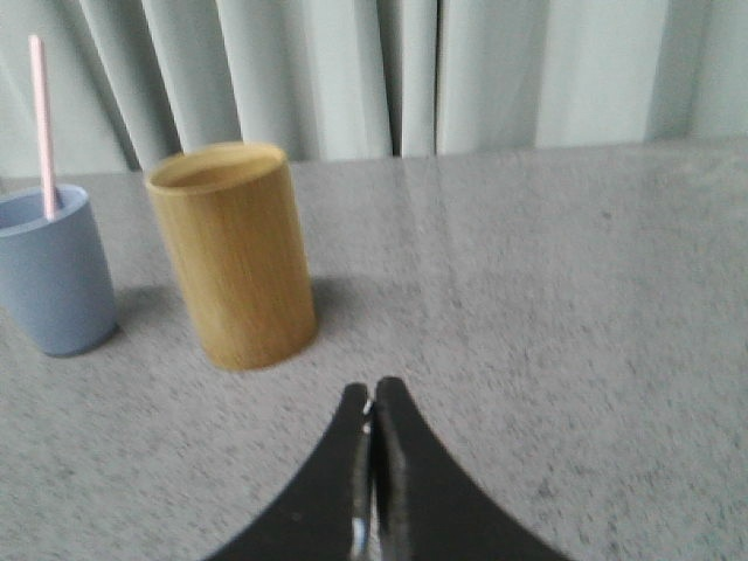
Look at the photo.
the bamboo holder grip opening (cm): 7.5
range to the blue cup (cm): 37.1
real length of the bamboo holder (cm): 14.3
